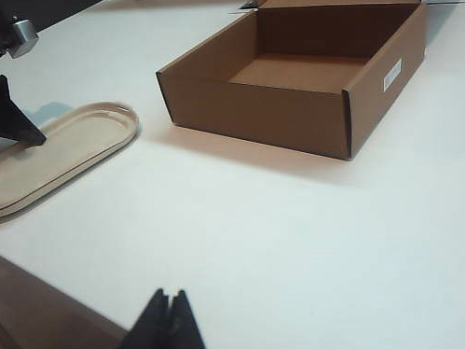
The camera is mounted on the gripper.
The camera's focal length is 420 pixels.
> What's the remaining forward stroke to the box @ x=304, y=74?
Around 38.7 cm forward.
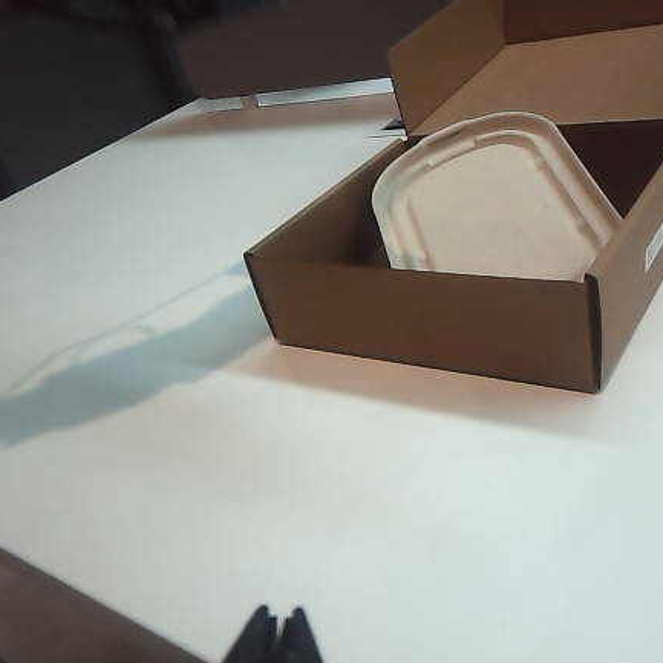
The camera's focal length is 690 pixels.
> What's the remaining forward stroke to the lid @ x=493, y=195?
Around 36.1 cm forward.
